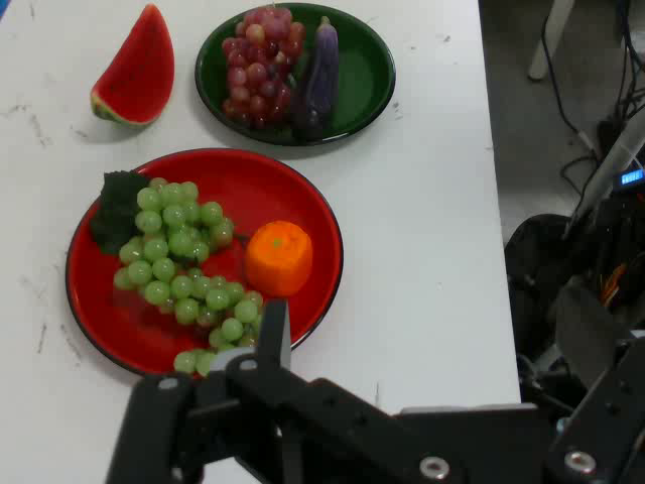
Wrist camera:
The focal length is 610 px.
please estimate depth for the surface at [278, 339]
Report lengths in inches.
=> Around 6.0 inches
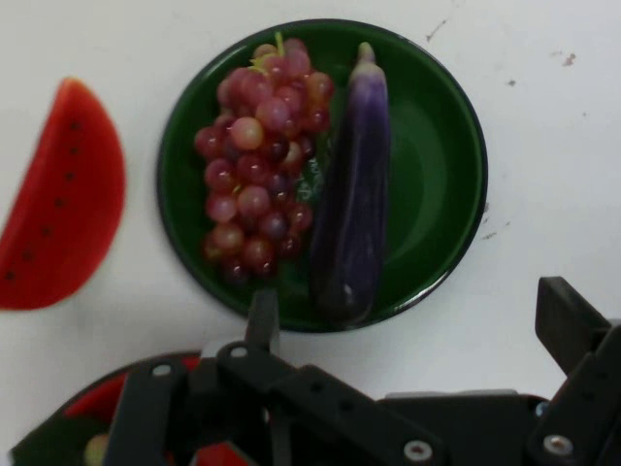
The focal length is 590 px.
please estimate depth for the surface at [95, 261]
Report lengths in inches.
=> Around 15.7 inches
